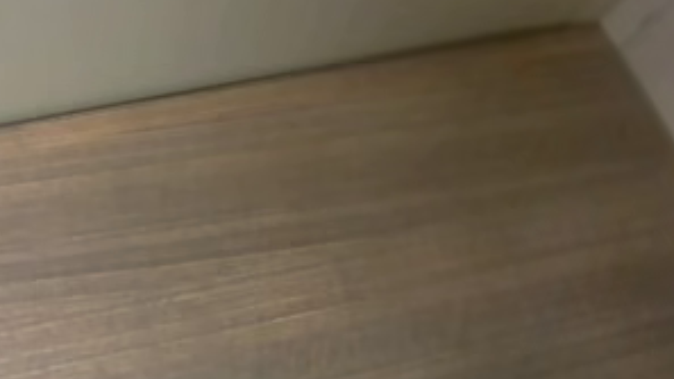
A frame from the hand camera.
In terms of distance from the camera, does point (78, 264) exceed point (491, 280)?
nope
How far does point (427, 76) lie from the point of view of this shot?
603 millimetres
Report the depth difference of point (396, 73) with respect to point (432, 361).
98 millimetres
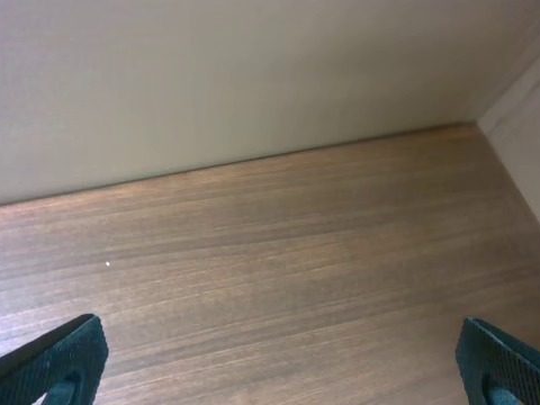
In terms of distance from the camera, does point (132, 88) exceed point (330, 371)?
nope
How far does point (16, 305) lie from the point of view of this shot?
419 millimetres
Report the depth difference of point (406, 210) with respect to point (48, 131).
149 millimetres
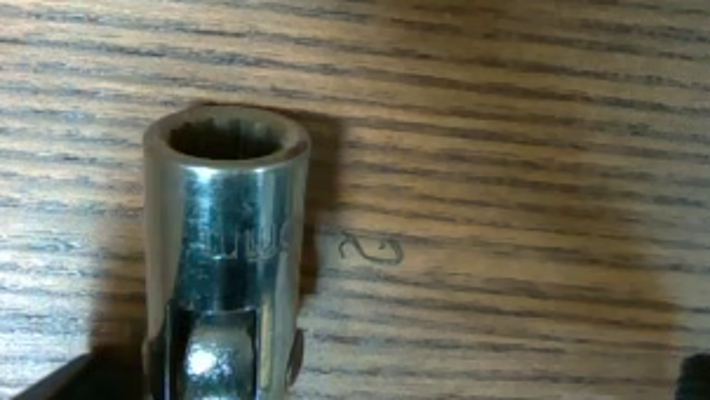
How far does point (97, 377) lie from the point of view of this shot?
93 millimetres
